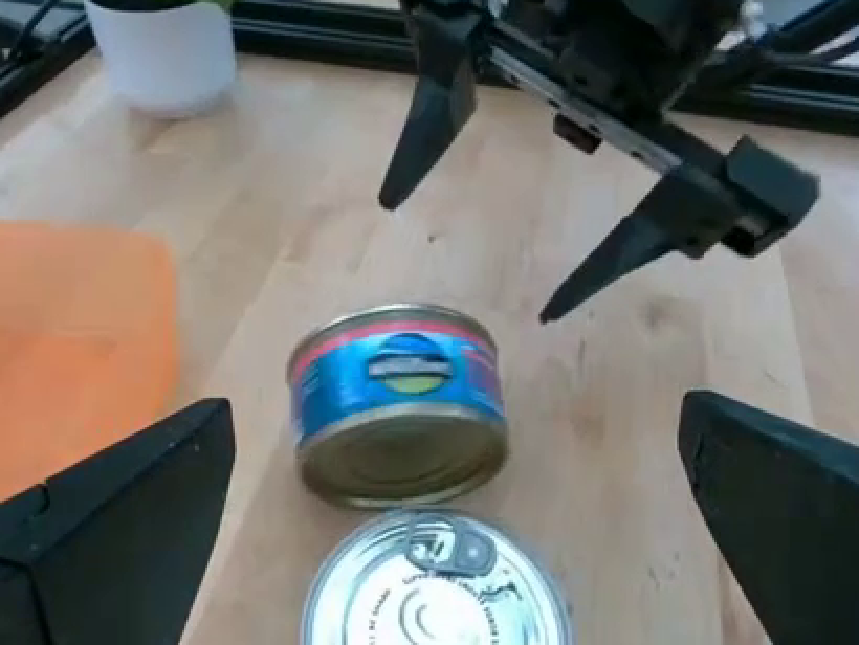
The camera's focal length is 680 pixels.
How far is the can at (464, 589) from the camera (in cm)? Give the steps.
Actual size ≈ 8.2 cm
Edge pixels: (311, 589), (558, 589)
Apparent size = 558 − 311 = 247 px
Distance from the camera = focal length × actual size / apparent size = 680 × 8.2 / 247 = 22.6 cm
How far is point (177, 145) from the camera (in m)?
0.469
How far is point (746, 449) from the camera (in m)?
0.089
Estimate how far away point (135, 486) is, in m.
0.075
